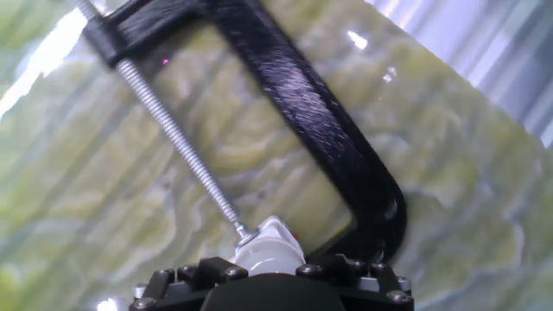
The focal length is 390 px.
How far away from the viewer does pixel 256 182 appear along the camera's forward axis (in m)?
0.334

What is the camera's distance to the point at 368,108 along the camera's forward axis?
33.3 centimetres

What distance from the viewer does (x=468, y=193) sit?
332 mm

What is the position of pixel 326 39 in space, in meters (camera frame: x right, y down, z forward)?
(0.040, -0.096, 0.334)

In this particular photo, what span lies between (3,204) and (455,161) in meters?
0.388

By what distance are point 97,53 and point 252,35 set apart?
0.135 m

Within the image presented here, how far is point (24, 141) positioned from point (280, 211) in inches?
8.92

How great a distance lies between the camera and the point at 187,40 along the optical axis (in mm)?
334

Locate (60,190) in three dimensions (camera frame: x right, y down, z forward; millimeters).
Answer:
(-186, 33, 335)

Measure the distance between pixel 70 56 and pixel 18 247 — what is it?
0.169 m

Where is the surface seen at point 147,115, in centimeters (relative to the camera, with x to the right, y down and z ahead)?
(-11.3, -3.1, 33.5)

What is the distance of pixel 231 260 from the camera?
1.048ft

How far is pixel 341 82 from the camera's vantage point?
1.095 feet

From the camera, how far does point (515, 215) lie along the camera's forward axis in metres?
0.332

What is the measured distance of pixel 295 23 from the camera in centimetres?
33.4

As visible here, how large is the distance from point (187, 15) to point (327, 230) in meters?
0.213

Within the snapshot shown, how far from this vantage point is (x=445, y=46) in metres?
0.335

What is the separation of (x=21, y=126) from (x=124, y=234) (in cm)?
12.8
